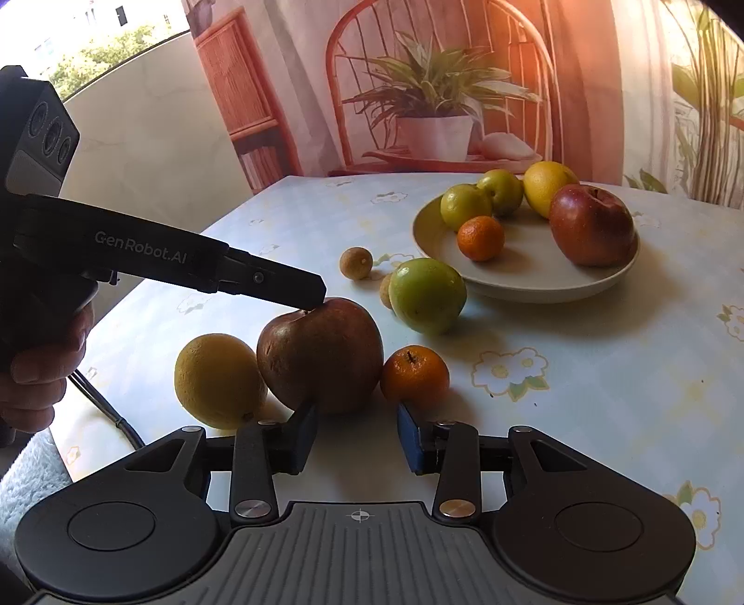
Operator: Were the red apple at (593, 227) and the green apple at (427, 292) swapped, would the camera then see the red apple at (593, 227) to the left or right of the green apple at (427, 292)?
Robot: Left.
Operator: Sweeping sideways from the photo's centre, which direction gets you to the yellow fruit at (543, 179) before you hit the edge, right or left?
Robot: Right.
Operator: Which side of the green apple at (427, 292), right or left, should a spoon go if it must sit between the green apple at (427, 292) and the red apple at (593, 227) in the picture?
Robot: Right.
